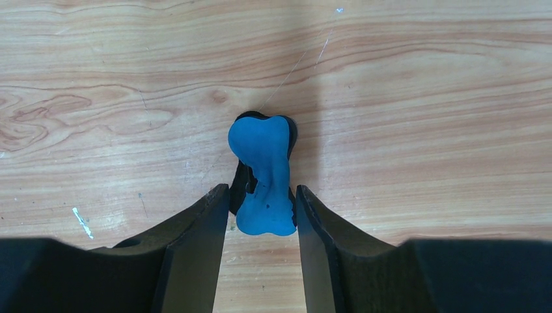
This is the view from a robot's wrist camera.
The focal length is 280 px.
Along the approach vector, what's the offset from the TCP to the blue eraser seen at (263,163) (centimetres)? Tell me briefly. Roughly 1.2 centimeters.
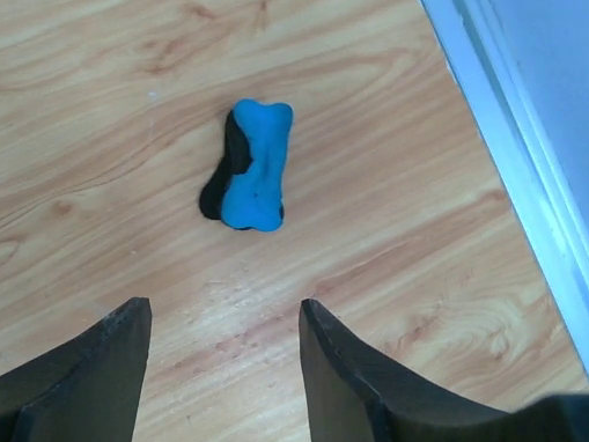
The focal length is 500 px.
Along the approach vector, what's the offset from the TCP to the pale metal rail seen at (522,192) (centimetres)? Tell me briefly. Roughly 17.4 centimeters.
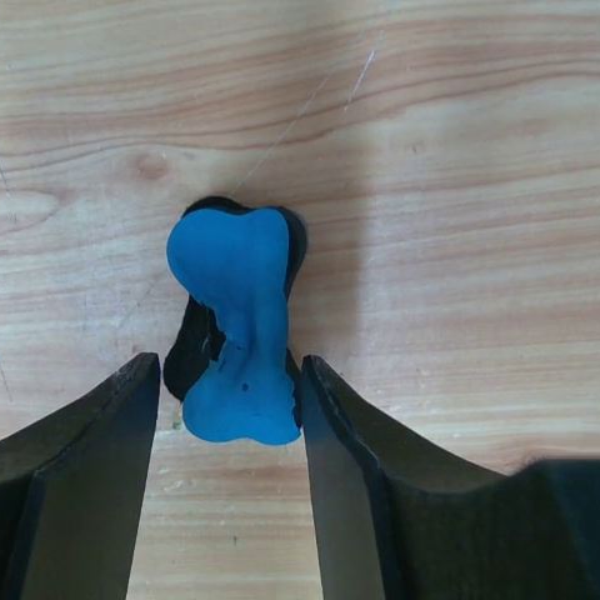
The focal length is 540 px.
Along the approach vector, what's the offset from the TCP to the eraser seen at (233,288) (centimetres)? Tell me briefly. Roughly 1.4 centimeters.
